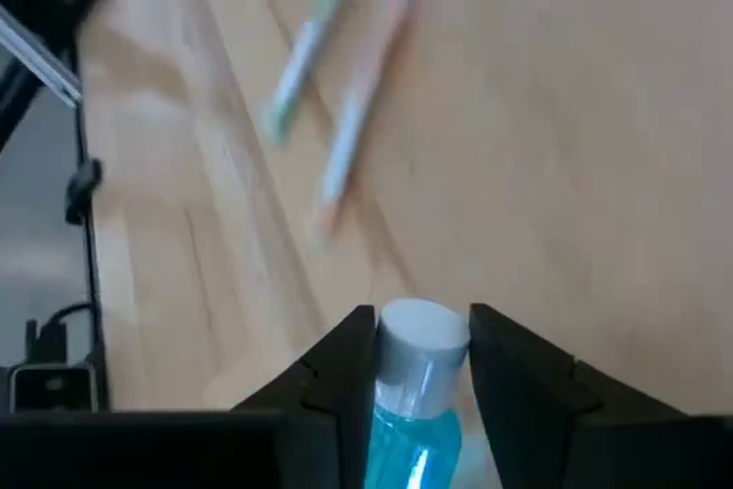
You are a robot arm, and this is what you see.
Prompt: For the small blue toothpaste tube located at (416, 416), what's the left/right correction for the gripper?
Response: Left by 2 mm.

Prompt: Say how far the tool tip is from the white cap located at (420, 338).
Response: ~13 mm.

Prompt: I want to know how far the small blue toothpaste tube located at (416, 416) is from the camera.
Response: ~101 mm.

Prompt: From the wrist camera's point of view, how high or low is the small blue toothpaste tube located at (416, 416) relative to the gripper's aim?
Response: Down by 16 mm.

